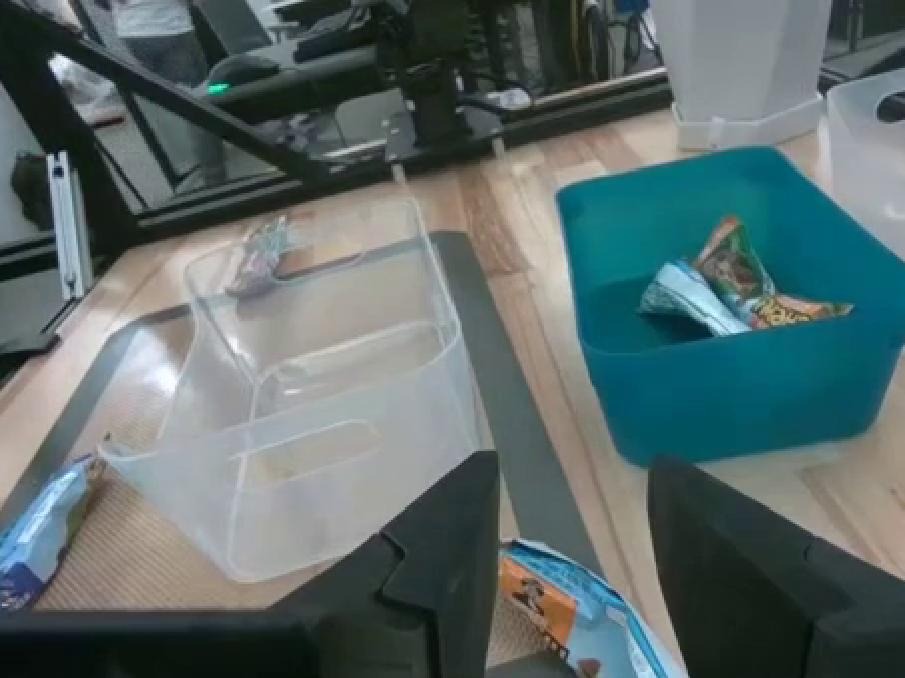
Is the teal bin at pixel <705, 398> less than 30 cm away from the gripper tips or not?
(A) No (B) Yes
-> B
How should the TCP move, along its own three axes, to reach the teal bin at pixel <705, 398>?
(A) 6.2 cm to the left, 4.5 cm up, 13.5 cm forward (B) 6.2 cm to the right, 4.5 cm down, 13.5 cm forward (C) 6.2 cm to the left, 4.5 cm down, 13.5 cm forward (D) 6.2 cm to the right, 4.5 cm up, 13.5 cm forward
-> B
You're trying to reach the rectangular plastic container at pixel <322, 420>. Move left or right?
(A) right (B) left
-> B
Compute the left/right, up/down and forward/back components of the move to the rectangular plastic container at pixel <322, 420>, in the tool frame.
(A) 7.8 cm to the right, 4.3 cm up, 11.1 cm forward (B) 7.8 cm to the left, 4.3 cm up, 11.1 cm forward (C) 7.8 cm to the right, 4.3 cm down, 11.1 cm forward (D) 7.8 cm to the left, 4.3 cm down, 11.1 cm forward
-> D
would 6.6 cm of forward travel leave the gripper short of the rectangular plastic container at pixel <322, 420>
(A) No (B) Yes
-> B
